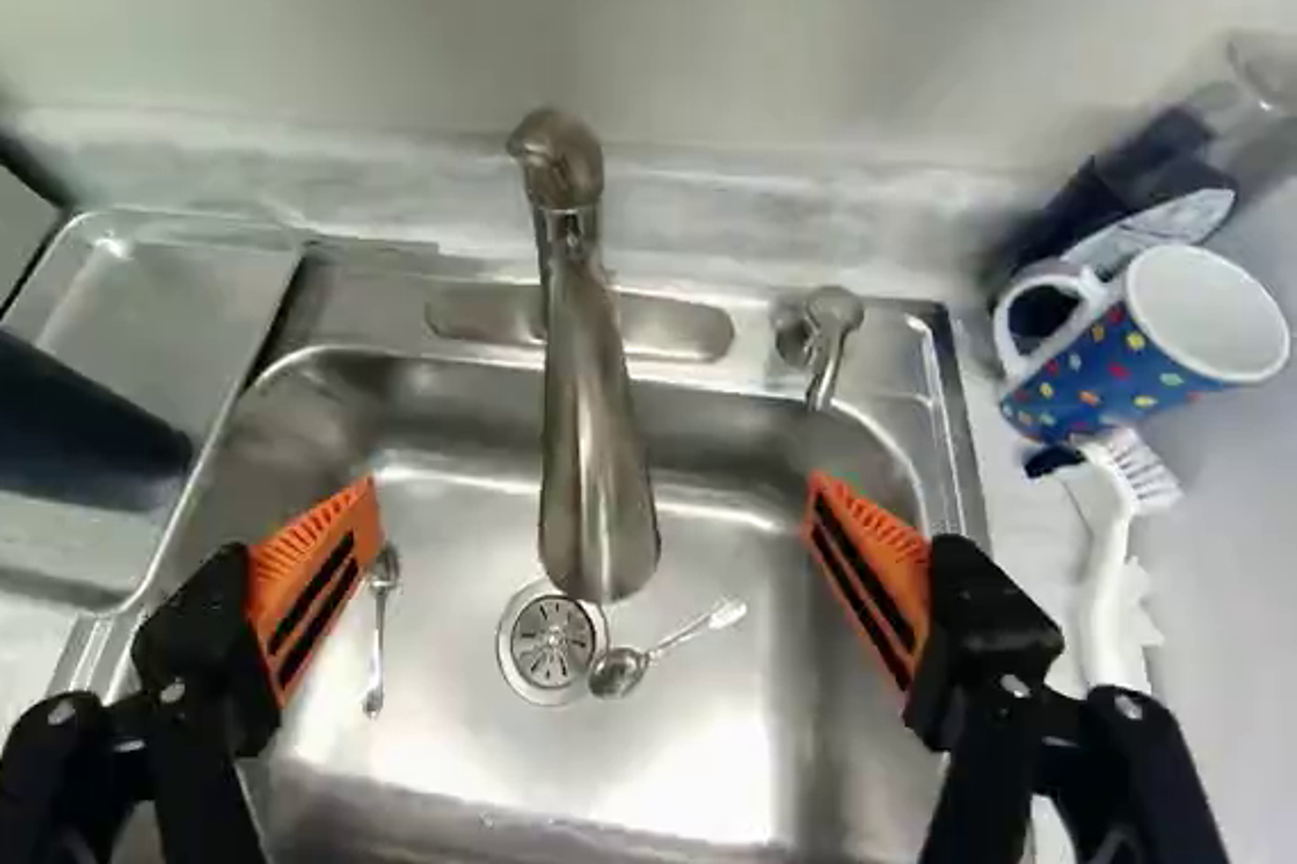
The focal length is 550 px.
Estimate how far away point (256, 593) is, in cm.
12.6
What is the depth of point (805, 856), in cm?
43.7
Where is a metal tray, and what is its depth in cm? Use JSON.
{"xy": [160, 304], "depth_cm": 49.2}
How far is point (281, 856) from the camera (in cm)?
42.0
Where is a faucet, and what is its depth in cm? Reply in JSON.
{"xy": [596, 504], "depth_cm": 21.0}
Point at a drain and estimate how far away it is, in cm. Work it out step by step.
Location: (550, 634)
Edge pixels: (500, 623), (589, 663)
Apparent size = √((589 - 500)² + (663 - 623)²) = 98 px
Actual size ≈ 9.9 cm
Depth = focal length × actual size / apparent size = 550 × 9.9 / 98 = 55.6 cm
